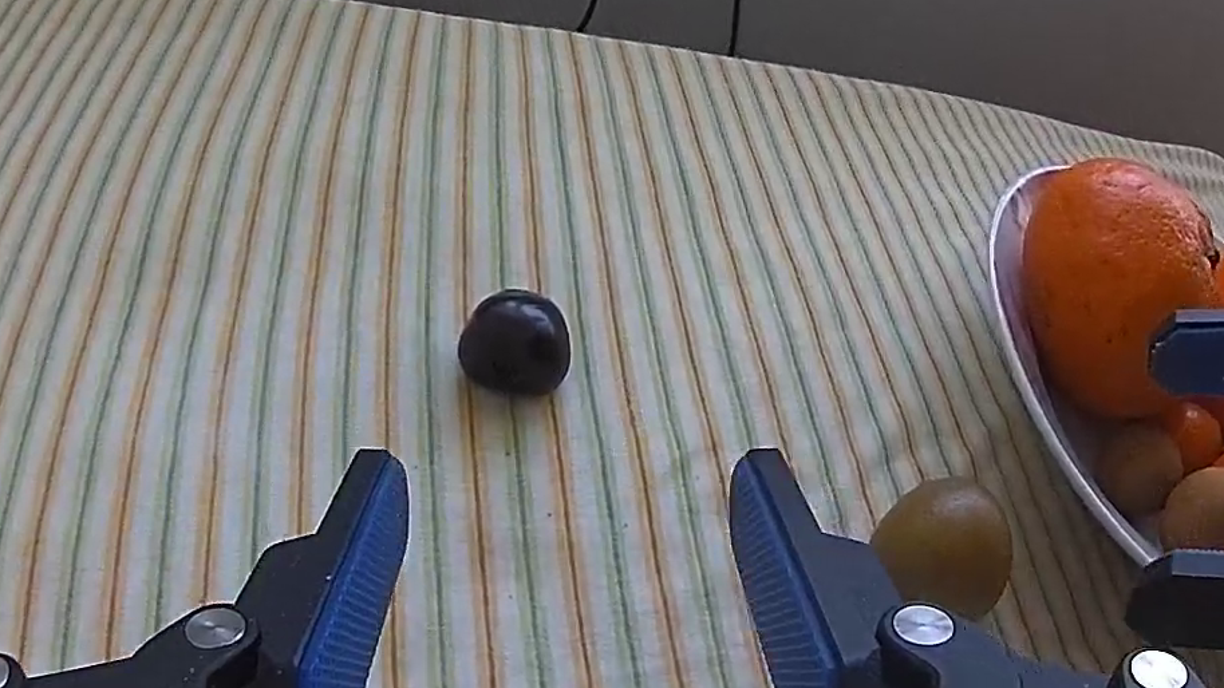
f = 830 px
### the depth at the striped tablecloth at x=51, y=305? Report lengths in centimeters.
Approximately 16.8 cm.

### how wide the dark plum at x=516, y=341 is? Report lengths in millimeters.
I'd put it at 24 mm.

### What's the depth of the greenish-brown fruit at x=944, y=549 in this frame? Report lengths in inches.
Looks like 5.8 in.

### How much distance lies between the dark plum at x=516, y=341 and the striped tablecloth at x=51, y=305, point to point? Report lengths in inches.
It comes to 4.4 in.

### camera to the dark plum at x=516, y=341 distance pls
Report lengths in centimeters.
The camera is 17.3 cm from the dark plum at x=516, y=341.

